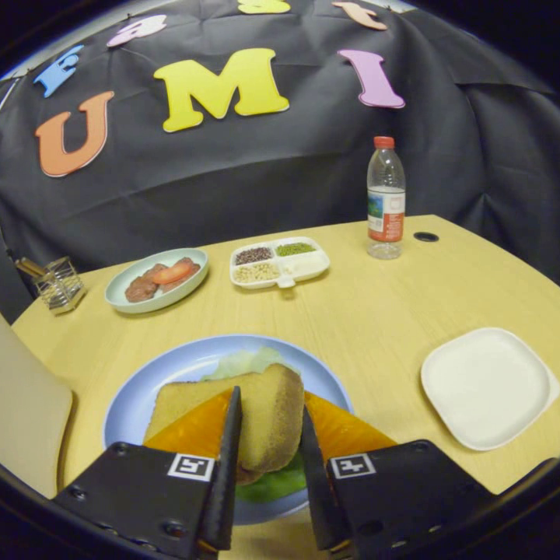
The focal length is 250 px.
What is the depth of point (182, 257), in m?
0.494
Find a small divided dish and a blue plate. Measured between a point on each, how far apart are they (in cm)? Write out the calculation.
Small divided dish: pixel (275, 269), depth: about 39.8 cm
Blue plate: pixel (185, 362), depth: about 22.7 cm
Difference in the image plane: about 14.8 cm
Depth difference = 39.8 - 22.7 = 17.1 cm
Straight-line distance = sqrt(difference in the image plane^2 + depth difference^2) = sqrt(14.8^2 + 17.1^2) = 22.6 cm
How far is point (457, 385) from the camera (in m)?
0.157
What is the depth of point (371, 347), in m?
0.236
